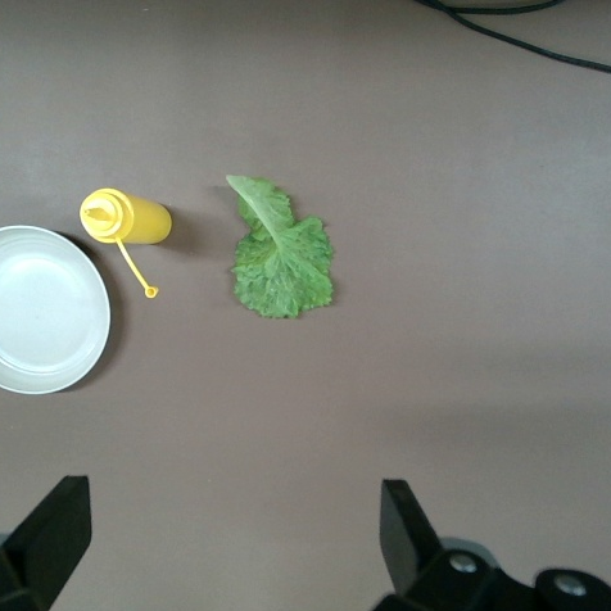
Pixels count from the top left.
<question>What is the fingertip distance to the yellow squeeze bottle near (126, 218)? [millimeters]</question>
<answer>About 326 mm.</answer>
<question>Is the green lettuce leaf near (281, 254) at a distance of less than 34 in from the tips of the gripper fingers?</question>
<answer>Yes.</answer>
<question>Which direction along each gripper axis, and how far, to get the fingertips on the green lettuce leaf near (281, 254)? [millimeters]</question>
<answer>Right by 24 mm, up by 75 mm, forward by 392 mm.</answer>
